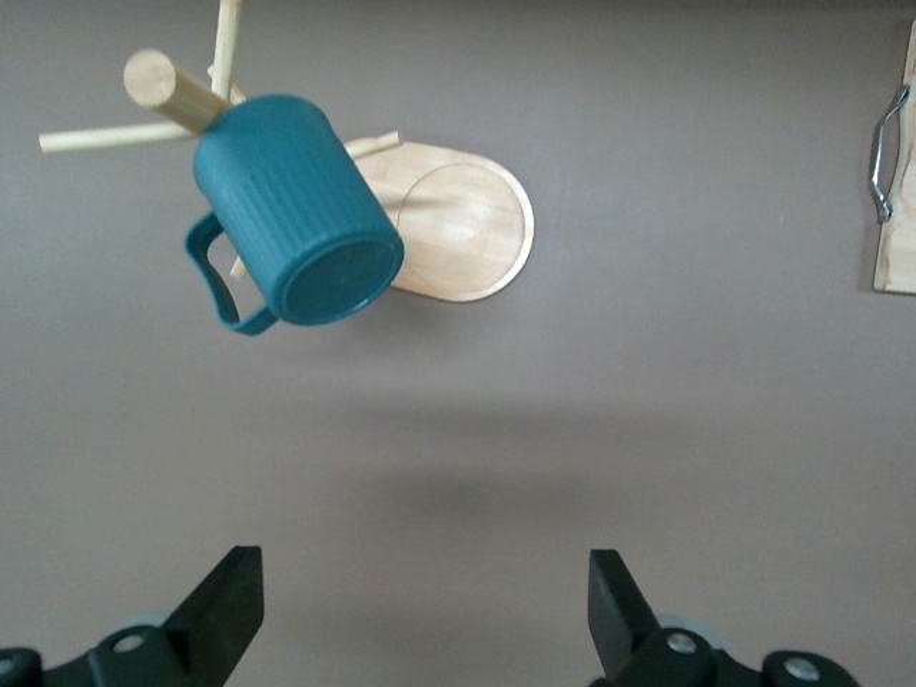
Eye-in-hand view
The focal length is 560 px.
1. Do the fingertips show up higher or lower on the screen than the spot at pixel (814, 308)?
lower
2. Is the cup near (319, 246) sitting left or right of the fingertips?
left
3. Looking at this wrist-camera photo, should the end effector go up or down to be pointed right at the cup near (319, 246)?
up
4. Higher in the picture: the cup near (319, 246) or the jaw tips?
the cup near (319, 246)
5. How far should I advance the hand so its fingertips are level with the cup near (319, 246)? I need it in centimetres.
10.1 centimeters
